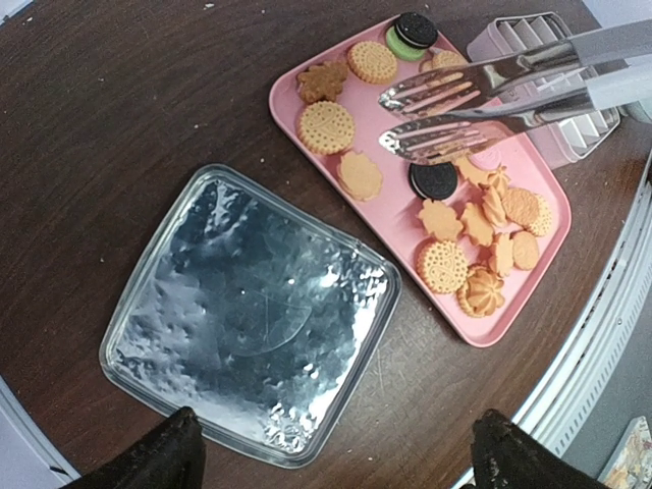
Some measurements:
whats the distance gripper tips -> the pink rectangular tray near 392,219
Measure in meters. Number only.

0.213

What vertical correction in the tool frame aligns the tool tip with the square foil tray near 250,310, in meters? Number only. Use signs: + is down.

0.054

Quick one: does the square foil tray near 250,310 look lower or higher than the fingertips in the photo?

higher

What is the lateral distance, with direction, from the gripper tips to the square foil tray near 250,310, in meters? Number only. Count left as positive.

0.066

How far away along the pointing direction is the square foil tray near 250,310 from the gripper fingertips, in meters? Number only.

0.146

